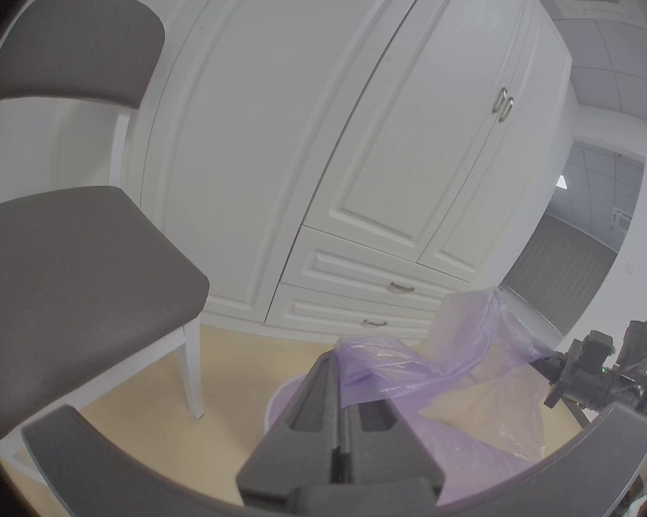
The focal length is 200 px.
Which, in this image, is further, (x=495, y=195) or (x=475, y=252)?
(x=475, y=252)

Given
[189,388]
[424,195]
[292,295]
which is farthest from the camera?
[292,295]

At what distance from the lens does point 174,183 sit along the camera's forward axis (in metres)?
0.374

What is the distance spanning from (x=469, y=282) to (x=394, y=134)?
0.718 m

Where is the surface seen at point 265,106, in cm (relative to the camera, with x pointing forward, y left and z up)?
(33.3, 12.3, 30.3)

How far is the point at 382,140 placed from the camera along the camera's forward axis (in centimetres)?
40.6

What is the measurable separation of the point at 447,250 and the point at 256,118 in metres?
0.687

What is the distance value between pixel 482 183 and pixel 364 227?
1.445ft

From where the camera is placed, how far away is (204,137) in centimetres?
34.0

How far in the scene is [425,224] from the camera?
0.549 m

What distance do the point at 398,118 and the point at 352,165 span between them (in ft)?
0.531

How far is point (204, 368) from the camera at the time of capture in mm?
490

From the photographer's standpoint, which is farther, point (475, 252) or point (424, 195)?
point (475, 252)

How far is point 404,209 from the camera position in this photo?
0.510 meters

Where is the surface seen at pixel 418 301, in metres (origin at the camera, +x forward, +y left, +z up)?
(0.723, -0.370, -0.171)

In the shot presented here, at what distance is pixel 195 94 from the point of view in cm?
29.0

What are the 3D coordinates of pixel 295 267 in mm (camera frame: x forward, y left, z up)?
(544, 77, -24)

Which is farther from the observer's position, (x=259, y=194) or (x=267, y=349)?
(x=267, y=349)

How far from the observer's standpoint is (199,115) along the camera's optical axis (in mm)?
314

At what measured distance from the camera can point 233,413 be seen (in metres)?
0.418

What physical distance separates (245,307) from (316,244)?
302 millimetres

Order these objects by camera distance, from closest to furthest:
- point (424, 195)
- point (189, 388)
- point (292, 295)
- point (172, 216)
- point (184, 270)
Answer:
1. point (184, 270)
2. point (189, 388)
3. point (172, 216)
4. point (424, 195)
5. point (292, 295)

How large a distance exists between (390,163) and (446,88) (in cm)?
26.3
